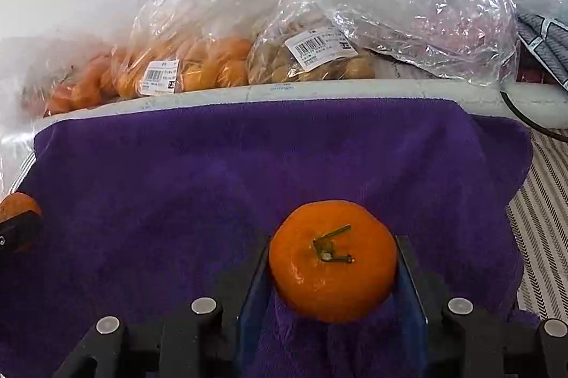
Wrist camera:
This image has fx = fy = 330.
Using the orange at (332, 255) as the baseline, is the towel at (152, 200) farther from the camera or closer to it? farther
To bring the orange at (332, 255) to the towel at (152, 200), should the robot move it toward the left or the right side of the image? left
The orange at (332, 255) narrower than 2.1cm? No.
